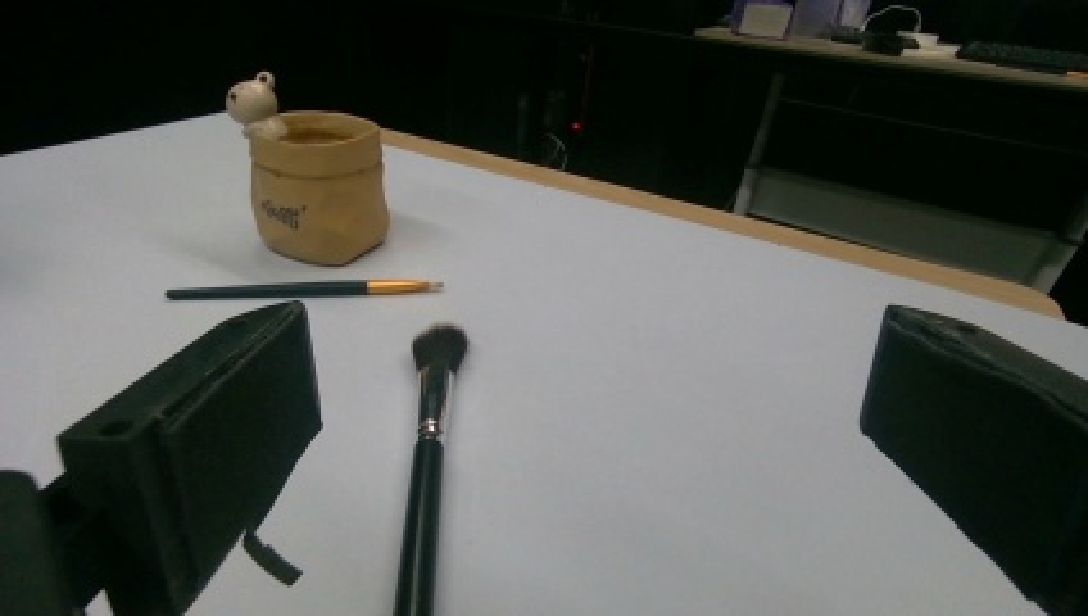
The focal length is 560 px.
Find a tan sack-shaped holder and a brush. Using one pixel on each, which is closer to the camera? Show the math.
Tan sack-shaped holder: at (319, 191), depth ≈ 32.1 cm
Brush: at (440, 345), depth ≈ 26.0 cm
Depths: 26.0 < 32.1
Closer: brush
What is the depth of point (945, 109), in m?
1.340
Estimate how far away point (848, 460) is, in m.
0.235
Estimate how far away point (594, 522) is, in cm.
20.1
